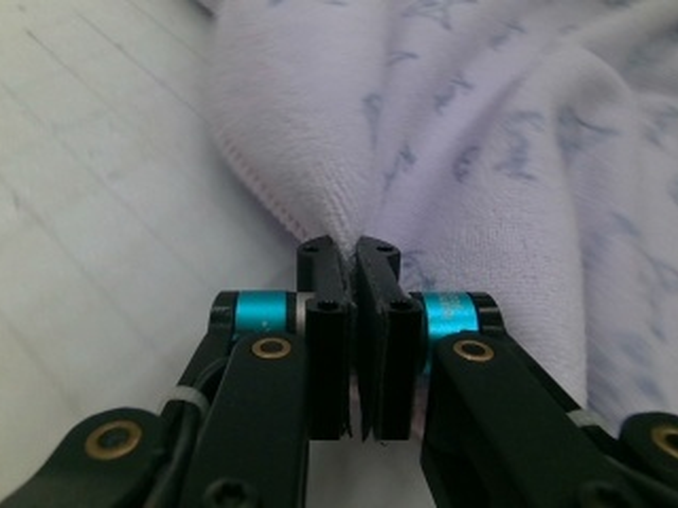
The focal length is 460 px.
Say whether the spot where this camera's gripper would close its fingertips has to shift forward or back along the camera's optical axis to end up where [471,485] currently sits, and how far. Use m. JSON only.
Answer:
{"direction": "back", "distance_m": 0.047}

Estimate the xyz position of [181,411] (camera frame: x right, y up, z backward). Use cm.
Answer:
(-2.2, -2.2, -6.1)

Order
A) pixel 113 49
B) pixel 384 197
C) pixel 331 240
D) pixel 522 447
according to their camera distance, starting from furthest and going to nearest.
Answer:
pixel 113 49
pixel 384 197
pixel 331 240
pixel 522 447

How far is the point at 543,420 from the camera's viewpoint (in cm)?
5.9

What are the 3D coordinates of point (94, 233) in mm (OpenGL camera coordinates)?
(-65, 5, -116)

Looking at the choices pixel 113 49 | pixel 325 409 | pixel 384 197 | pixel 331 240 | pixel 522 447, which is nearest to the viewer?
pixel 522 447

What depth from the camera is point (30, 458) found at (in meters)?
0.09

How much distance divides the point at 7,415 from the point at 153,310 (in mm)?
37

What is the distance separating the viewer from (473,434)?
0.06m

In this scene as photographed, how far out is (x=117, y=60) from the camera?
152mm

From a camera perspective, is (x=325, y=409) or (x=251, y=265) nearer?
(x=325, y=409)

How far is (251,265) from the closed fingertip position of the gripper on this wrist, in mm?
25

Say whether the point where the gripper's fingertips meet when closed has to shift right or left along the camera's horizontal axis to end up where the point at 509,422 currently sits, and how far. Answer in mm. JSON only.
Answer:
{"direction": "right", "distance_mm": 21}

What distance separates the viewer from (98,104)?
14.0 cm

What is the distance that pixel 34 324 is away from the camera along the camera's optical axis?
0.10m

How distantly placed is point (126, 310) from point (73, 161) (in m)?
0.05

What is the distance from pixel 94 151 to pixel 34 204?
2.4 cm

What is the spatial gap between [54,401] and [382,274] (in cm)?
7.5

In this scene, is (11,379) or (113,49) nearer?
(11,379)

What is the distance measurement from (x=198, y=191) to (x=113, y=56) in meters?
0.07

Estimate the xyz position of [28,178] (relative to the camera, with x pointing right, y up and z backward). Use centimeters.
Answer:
(-8.6, 2.1, -12.0)

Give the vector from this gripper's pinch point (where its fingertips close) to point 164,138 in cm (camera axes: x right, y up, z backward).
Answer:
(-5.4, 4.3, -2.4)

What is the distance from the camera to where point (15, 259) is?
107 mm

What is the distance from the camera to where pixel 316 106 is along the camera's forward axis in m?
0.12

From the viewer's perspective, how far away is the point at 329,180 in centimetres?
10.6

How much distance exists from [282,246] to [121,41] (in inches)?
4.19
